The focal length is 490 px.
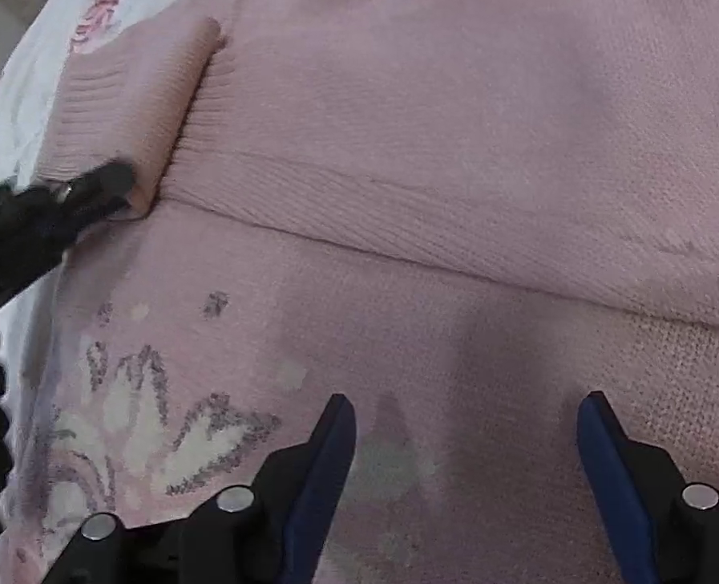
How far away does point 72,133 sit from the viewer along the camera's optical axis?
33.5 centimetres

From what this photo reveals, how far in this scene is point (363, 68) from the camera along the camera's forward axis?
19.4 cm

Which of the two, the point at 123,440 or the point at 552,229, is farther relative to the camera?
the point at 123,440

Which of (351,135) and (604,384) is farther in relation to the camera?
(351,135)

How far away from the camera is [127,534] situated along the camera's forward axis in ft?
0.252

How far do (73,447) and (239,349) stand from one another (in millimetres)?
136

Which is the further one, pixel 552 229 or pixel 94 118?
pixel 94 118

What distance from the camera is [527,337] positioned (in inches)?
5.10

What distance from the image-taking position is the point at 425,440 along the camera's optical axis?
0.138 m

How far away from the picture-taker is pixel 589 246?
12.5 centimetres

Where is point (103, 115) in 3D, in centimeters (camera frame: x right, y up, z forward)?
(-19.3, 12.2, 30.8)

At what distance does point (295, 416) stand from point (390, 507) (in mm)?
46

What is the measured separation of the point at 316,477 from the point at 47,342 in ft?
0.890

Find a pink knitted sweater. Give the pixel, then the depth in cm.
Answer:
(627, 115), 12.6 cm

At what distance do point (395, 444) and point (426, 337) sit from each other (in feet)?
0.110

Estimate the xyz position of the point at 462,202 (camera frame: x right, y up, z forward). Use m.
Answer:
(0.032, 0.028, 0.152)

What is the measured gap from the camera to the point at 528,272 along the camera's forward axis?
0.437 feet

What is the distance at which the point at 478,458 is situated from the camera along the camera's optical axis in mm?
128
